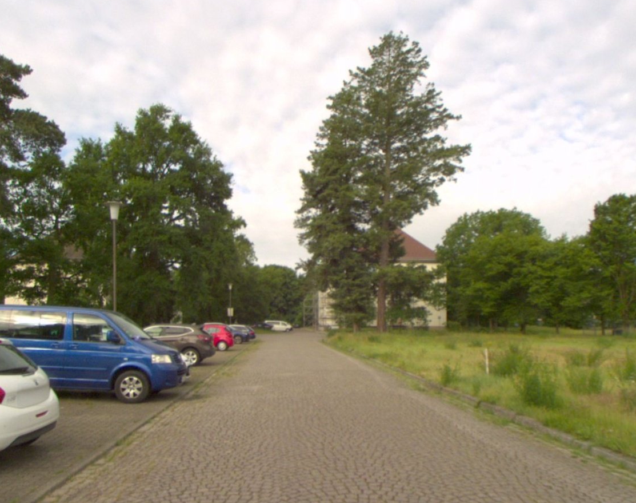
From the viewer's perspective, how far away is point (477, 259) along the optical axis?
58179mm

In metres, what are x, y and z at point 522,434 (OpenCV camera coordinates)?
(3.24, 2.90, 8.09)

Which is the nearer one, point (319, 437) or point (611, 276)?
point (319, 437)

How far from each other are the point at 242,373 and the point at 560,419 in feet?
35.9

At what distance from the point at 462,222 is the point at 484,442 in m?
75.2

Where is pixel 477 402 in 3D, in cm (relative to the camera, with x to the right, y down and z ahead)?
(326, 310, 1046)

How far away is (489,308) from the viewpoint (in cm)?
5618

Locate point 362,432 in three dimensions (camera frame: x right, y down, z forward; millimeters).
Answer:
(711, 2859, 7968)

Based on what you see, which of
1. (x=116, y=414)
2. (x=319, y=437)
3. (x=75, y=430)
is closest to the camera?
(x=319, y=437)

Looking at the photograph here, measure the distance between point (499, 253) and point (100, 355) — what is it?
170 feet

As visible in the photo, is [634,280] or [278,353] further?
[634,280]

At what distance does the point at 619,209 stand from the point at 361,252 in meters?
22.1

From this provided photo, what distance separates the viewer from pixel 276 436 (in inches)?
282

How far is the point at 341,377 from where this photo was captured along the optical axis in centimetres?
1612

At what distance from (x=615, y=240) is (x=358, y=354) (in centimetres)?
2470

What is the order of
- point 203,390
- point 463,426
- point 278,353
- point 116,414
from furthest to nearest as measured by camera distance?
point 278,353
point 203,390
point 116,414
point 463,426

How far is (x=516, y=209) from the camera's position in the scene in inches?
3004

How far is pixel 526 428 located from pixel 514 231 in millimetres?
66685

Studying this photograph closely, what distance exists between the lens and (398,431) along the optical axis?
817cm

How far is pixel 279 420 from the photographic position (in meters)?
8.36

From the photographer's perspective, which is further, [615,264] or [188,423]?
[615,264]

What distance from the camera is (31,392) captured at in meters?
5.76

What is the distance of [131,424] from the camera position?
28.1 feet
